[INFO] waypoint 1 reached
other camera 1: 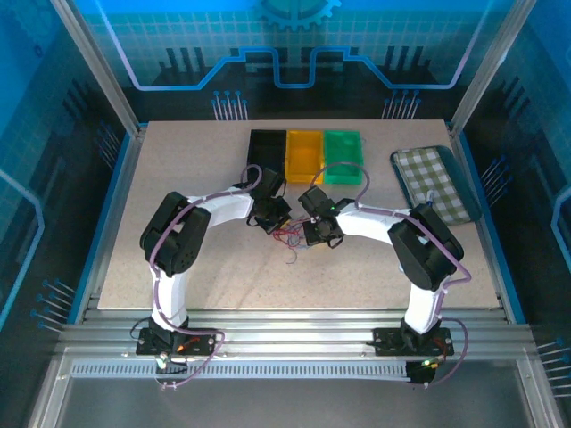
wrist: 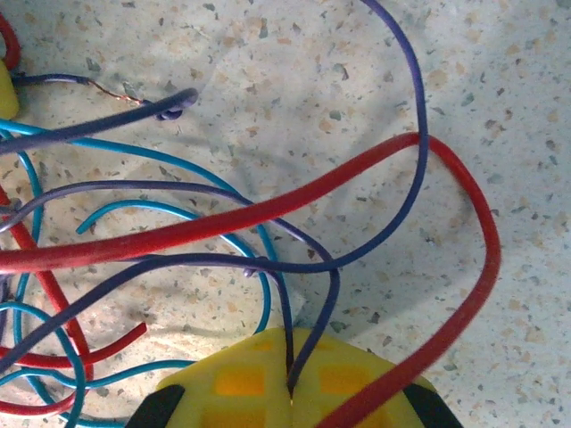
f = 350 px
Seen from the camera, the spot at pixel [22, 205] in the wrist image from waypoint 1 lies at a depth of 9.5 centimetres.
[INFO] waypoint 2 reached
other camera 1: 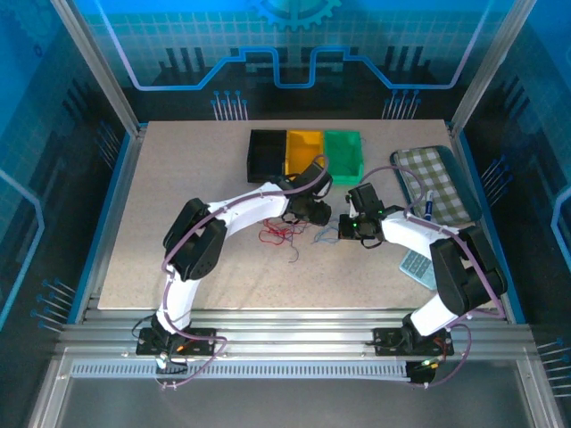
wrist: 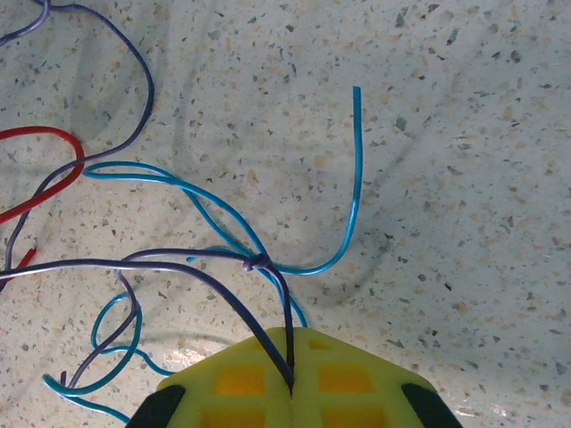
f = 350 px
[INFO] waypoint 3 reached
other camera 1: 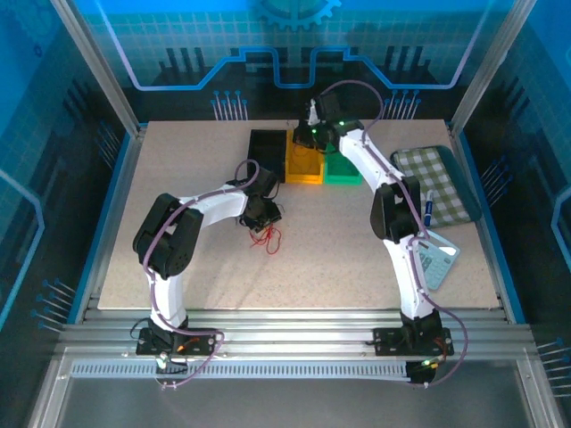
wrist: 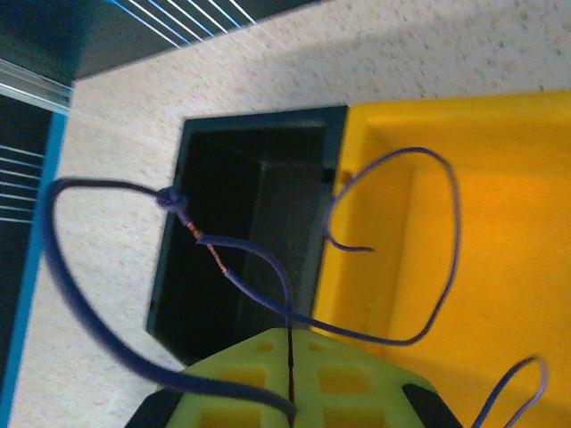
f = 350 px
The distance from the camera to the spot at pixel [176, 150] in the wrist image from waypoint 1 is 9.1 centimetres.
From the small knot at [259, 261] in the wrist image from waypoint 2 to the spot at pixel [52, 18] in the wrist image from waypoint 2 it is 13.9 centimetres.
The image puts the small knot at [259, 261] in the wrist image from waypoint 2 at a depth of 9.1 centimetres.
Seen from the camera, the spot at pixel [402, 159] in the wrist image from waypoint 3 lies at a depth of 18.9 centimetres.
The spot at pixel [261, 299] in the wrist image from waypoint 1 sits 9.4 centimetres from the camera.
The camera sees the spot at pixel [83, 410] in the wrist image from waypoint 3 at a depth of 39.6 centimetres.
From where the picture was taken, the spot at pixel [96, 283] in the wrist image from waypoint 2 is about 14.2 centimetres away.
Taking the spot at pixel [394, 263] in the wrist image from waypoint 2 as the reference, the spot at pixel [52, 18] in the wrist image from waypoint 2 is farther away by 3.3 centimetres.
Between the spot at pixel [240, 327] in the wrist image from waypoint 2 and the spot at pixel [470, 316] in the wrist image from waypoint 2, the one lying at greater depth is the spot at pixel [240, 327] in the wrist image from waypoint 2.
